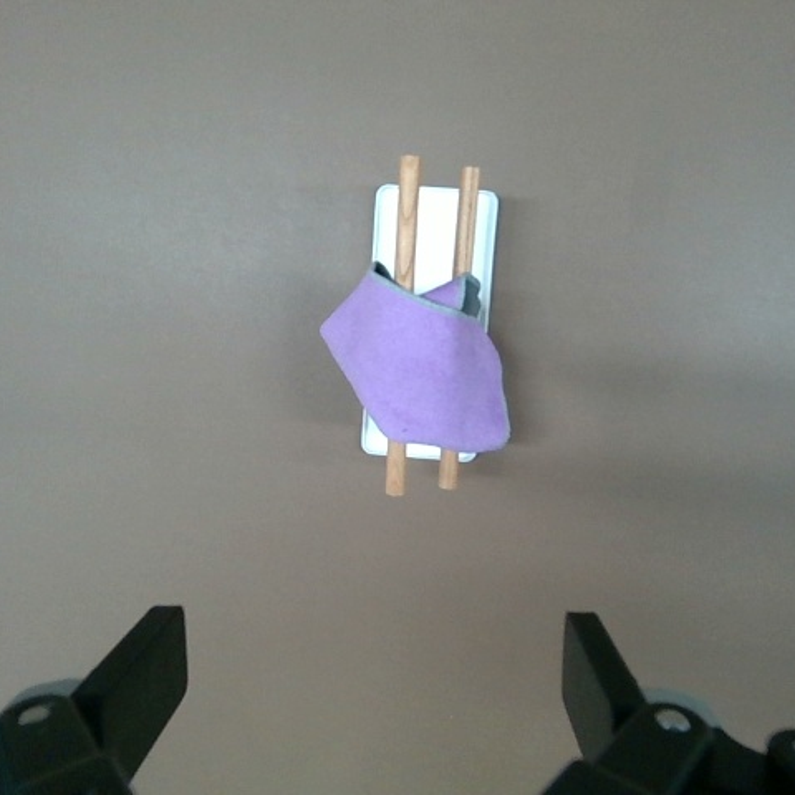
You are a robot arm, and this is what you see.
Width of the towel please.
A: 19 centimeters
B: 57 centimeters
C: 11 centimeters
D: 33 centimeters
C: 11 centimeters
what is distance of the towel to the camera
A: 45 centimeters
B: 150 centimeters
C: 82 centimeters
A: 45 centimeters
